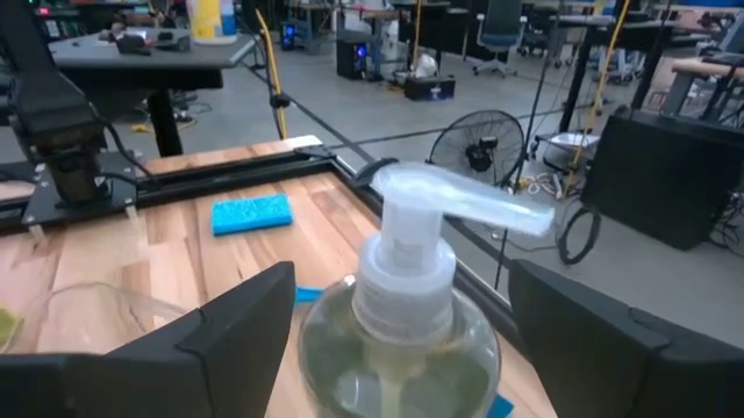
Input: If I drag the soap bottle @ (399, 346) straight away from the blue sponge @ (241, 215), which way does it move in the image, left or right?
Output: right
Input: From the camera's view, would pushing the blue sponge on its left side make it slide toward the soap bottle @ (399, 346)?
Output: yes
Input: Assuming the blue sponge and the soap bottle @ (399, 346) were identical in real size, which would cover fewer pixels, the blue sponge or the soap bottle @ (399, 346)?
Output: the blue sponge
Input: With focus locked on the blue sponge, does the soap bottle @ (399, 346) sit in front of the focus or behind the focus?
Output: in front of the focus
